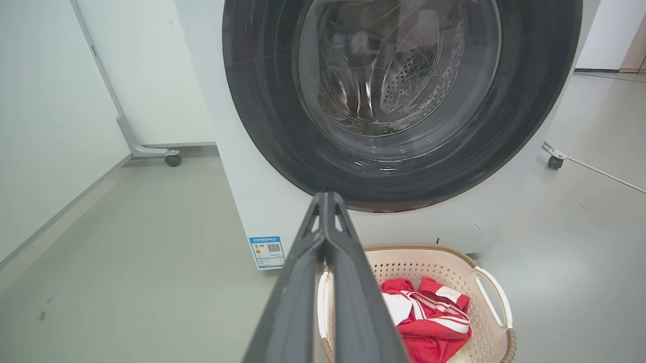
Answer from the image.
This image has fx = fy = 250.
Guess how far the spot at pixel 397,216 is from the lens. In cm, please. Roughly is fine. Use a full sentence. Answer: Relative to the camera, the spot at pixel 397,216 sits at a depth of 54 cm.
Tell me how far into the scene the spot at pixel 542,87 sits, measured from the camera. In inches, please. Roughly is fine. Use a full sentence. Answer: The camera is separated from the spot at pixel 542,87 by 14 in.
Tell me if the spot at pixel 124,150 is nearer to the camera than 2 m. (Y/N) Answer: Y.
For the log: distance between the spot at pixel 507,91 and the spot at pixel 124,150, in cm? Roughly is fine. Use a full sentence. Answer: The distance of the spot at pixel 507,91 from the spot at pixel 124,150 is about 115 cm.
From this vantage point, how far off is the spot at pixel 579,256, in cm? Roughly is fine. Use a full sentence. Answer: In camera coordinates, the spot at pixel 579,256 has a depth of 67 cm.
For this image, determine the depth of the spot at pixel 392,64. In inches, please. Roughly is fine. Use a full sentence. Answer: Seen from the camera, the spot at pixel 392,64 lies at a depth of 16 in.
